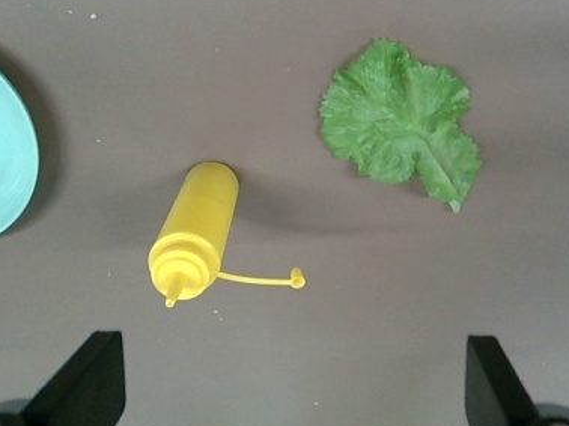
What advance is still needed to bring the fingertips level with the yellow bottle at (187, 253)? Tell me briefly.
About 20.8 centimeters along the axis.
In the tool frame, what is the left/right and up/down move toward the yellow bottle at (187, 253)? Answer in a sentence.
Aligning the claw with the yellow bottle at (187, 253) in the tool frame takes 8.5 centimeters left and 4.0 centimeters down.
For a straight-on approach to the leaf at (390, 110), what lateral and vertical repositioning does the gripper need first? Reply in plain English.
5.7 centimeters right and 4.3 centimeters up in the gripper's own frame.
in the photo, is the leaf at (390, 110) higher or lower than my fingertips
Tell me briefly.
In the photo, the leaf at (390, 110) appears higher than the fingertips.
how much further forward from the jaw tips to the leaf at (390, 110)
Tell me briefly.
Close to 33.2 centimeters.
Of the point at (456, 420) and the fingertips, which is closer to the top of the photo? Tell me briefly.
The fingertips are nearer the top of the photo than the point at (456, 420).
